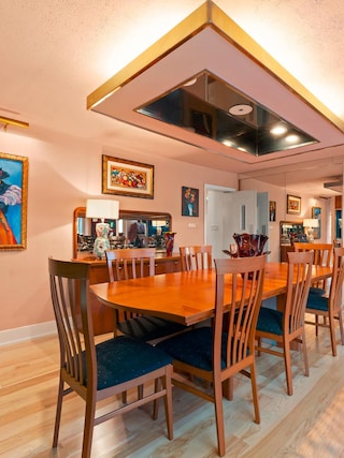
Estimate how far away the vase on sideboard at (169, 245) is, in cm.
383.6
